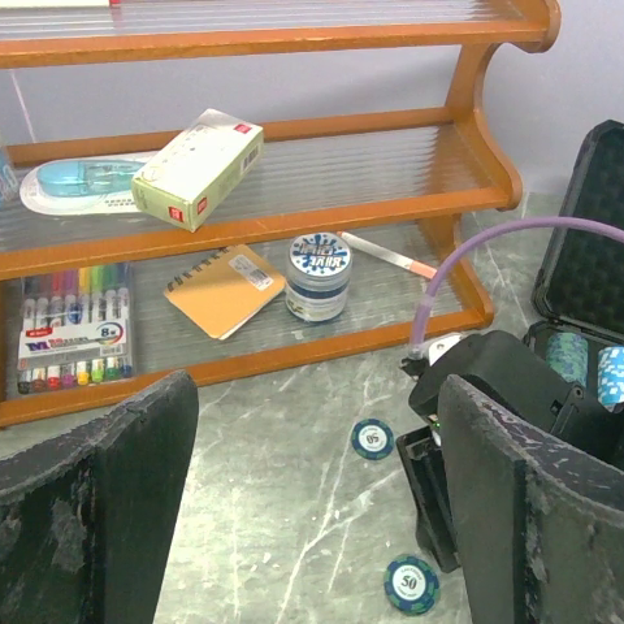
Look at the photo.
Forward gap along the gripper's axis between gripper tips and the cream carton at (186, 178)? Reply in plain English.
Counting only the direction the gripper points, the cream carton is ahead of the jaw tips by 27.0 cm.

For alignment with the cream carton, is a left correction of the hand required?
yep

